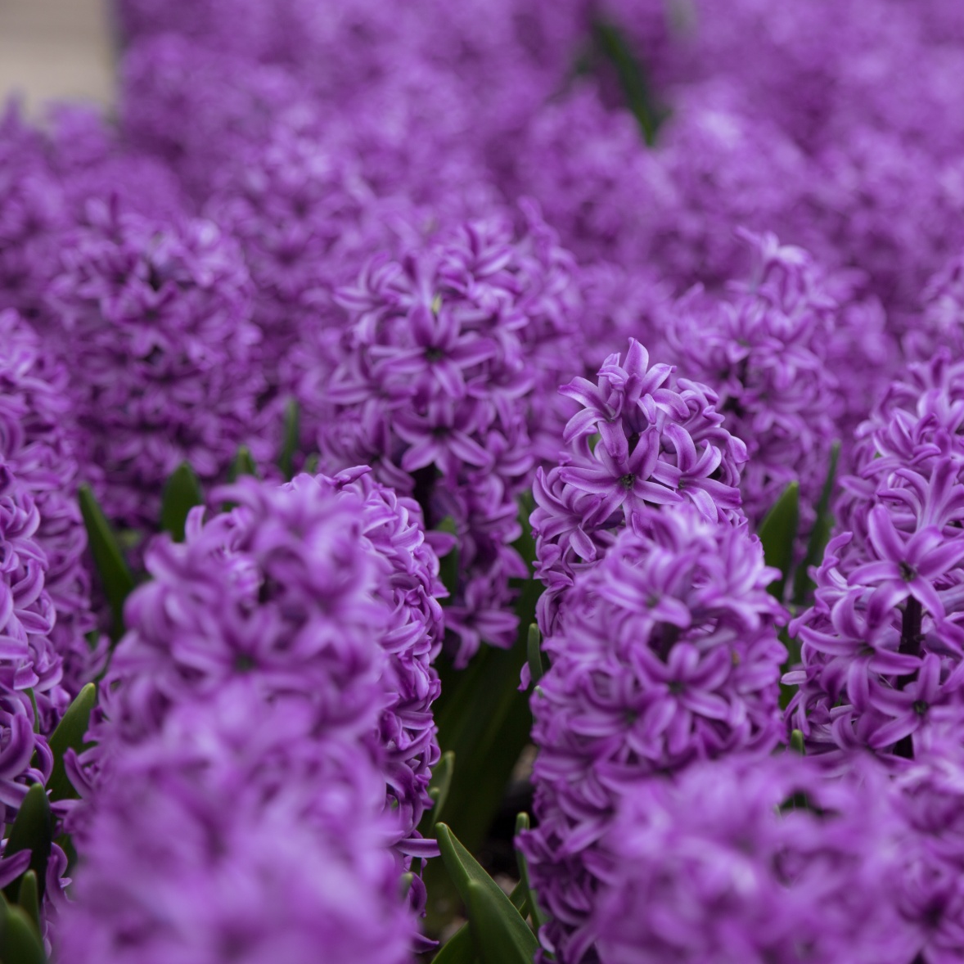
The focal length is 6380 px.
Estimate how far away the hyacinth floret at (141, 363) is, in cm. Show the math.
Edges: (120, 205), (203, 480)
Real span ≈ 9.3 cm
Span in pixels = √((203 - 120)² + (480 - 205)²) = 287 px
Depth = focal length · real span / span in pixels = 6380 · 9.3 / 287 = 206.7 cm
